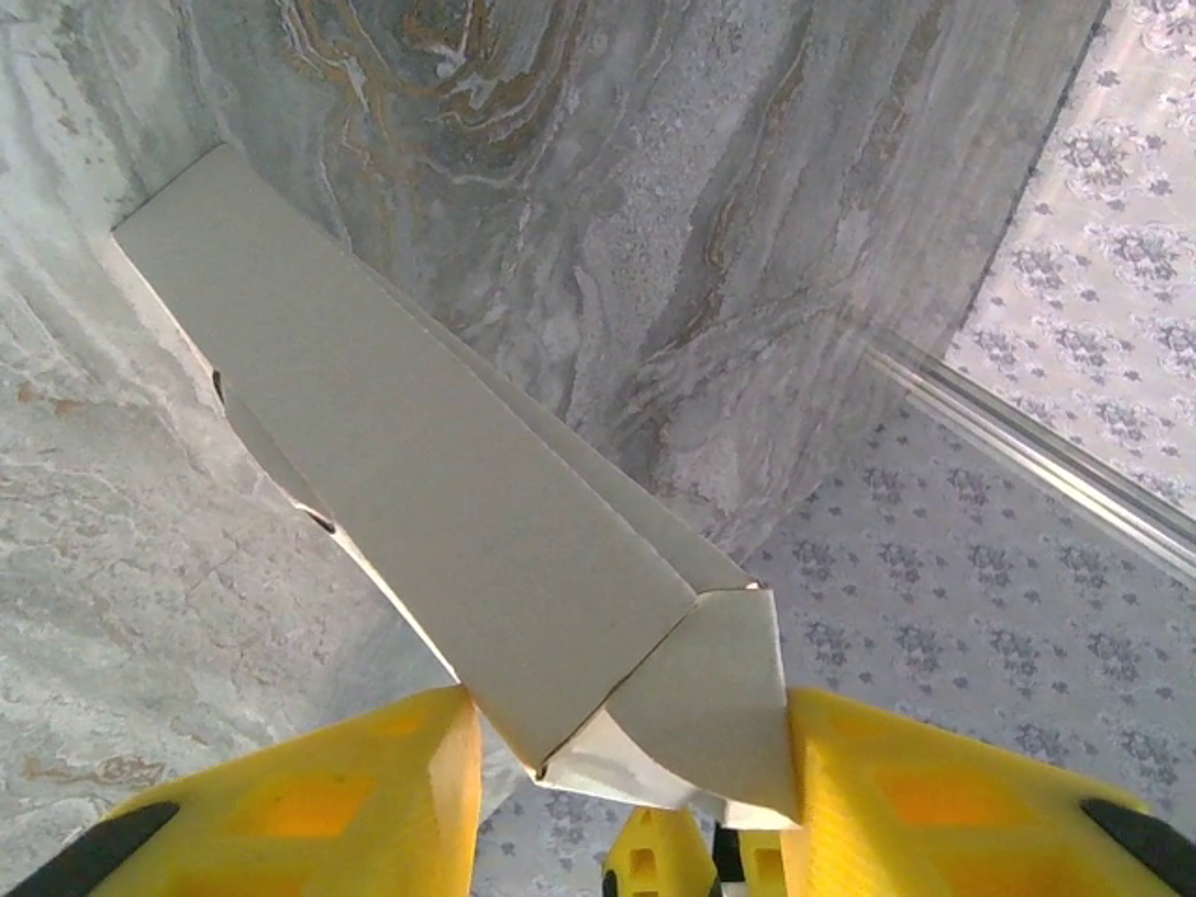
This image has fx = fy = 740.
The paper box has a width of 33 millimetres.
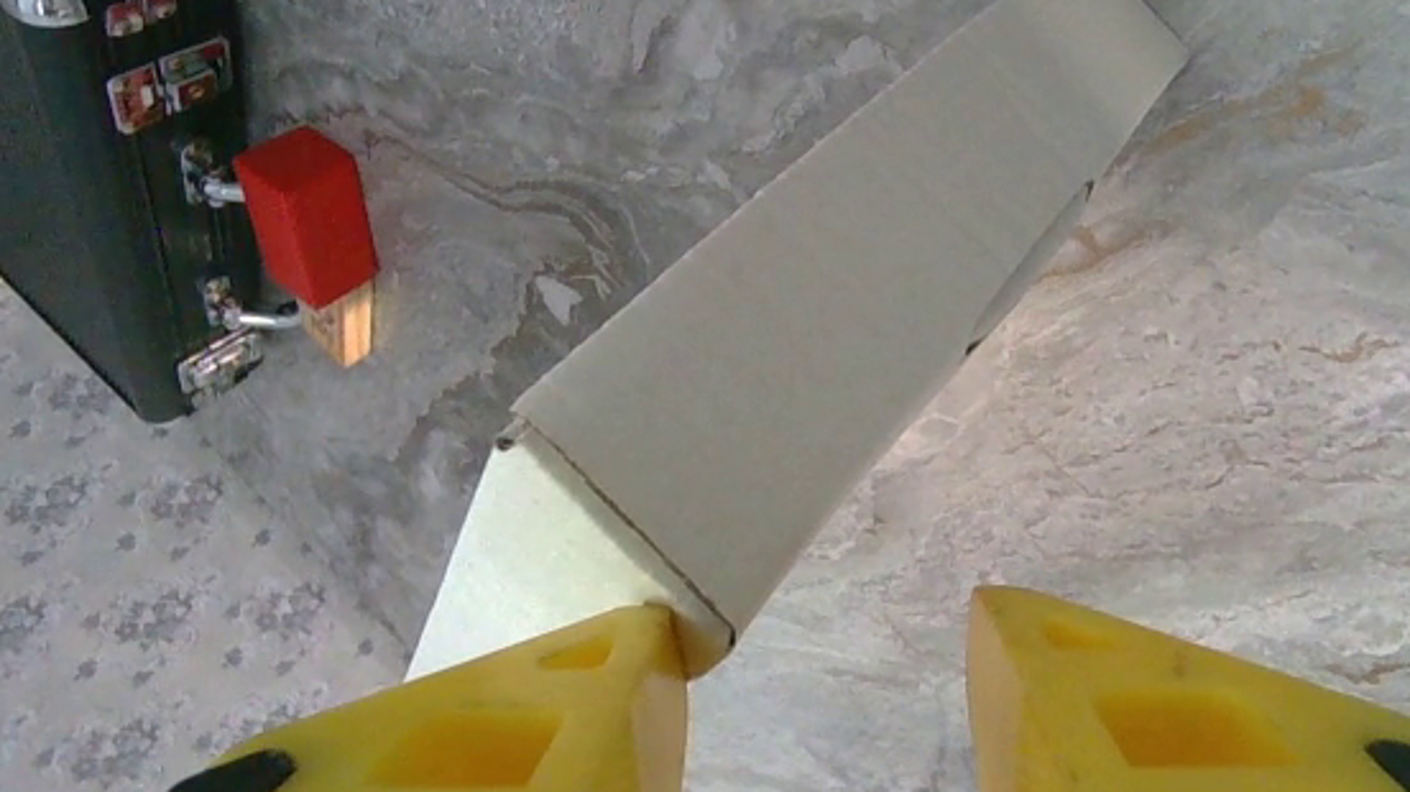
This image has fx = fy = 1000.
The red block has a width of 42 millimetres.
